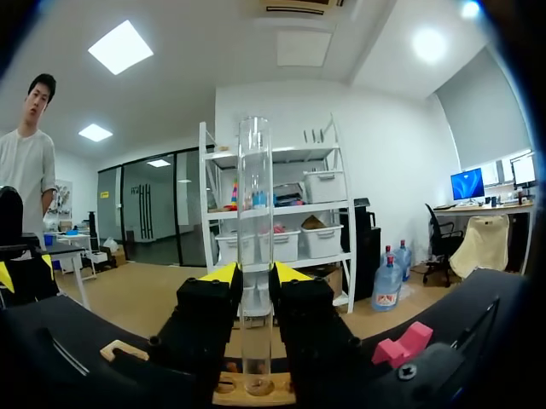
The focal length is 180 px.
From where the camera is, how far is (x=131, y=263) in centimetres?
291.3

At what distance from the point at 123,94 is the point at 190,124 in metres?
1.38

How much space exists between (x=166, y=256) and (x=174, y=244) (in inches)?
13.00

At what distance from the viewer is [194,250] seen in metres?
3.12

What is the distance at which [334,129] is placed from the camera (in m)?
1.31

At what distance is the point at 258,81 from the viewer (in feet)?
6.05

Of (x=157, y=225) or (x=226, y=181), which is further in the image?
(x=157, y=225)

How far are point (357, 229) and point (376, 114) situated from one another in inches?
56.73

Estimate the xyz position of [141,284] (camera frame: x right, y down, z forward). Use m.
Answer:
(-1.777, 1.268, 2.007)

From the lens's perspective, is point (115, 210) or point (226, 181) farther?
point (115, 210)

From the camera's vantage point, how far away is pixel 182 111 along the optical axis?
2365 millimetres

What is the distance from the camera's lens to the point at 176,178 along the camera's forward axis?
3.19 metres

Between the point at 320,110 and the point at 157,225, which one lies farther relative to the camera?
the point at 157,225

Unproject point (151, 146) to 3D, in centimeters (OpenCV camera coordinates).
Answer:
(-237.2, -111.7, 325.7)

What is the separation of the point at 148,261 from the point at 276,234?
3.27 m

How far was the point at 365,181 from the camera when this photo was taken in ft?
5.64

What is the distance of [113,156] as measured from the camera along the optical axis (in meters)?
3.33

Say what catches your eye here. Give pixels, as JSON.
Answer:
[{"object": "test tube", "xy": [254, 213]}]
